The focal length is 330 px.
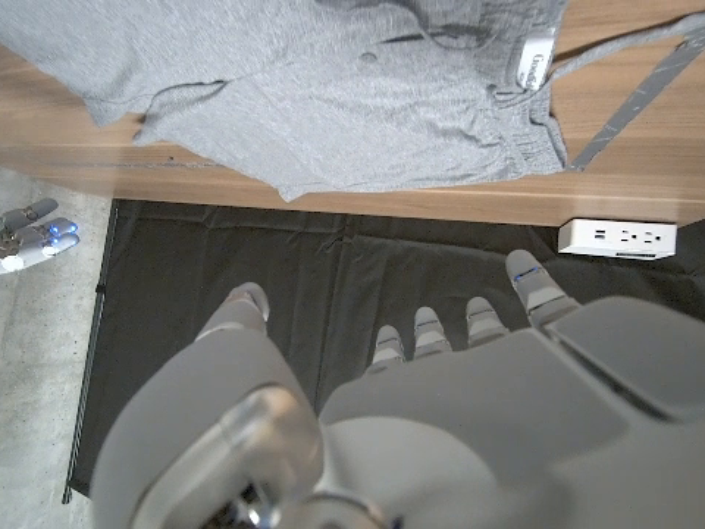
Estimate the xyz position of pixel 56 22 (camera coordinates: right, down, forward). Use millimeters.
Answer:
(-257, -192, 276)

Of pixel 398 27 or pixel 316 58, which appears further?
pixel 316 58

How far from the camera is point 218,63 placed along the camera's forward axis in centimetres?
29.2

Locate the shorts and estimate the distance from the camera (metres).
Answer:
(347, 88), 0.309 metres

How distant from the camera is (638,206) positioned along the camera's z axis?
510mm

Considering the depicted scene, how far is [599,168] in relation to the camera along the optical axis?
0.414 meters

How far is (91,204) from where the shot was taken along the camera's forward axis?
1031 mm

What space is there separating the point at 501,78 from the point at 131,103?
0.396m

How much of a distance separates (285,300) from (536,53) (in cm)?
65.4

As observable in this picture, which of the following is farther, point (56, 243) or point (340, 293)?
point (340, 293)

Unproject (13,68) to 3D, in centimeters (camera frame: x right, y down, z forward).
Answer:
(-38.7, -20.5, 35.8)

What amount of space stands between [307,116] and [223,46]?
0.107 m

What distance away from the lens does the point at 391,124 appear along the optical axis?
1.140 feet

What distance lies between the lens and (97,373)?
95.8 cm

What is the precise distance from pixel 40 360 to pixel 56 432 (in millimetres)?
246

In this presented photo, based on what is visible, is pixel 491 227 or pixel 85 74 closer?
pixel 85 74

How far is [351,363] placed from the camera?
0.714 meters

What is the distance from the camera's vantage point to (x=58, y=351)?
98.1 cm
